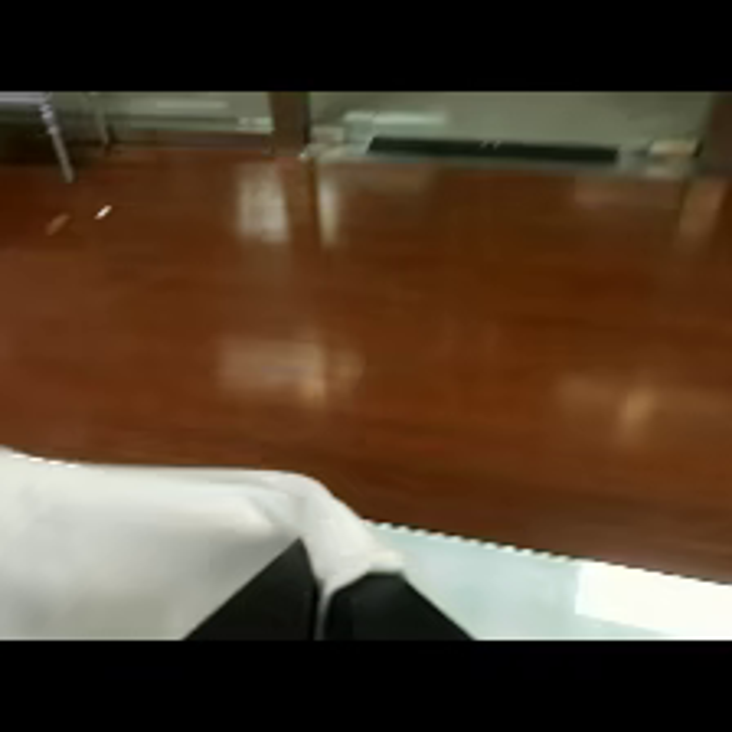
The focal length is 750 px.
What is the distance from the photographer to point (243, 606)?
0.146 meters
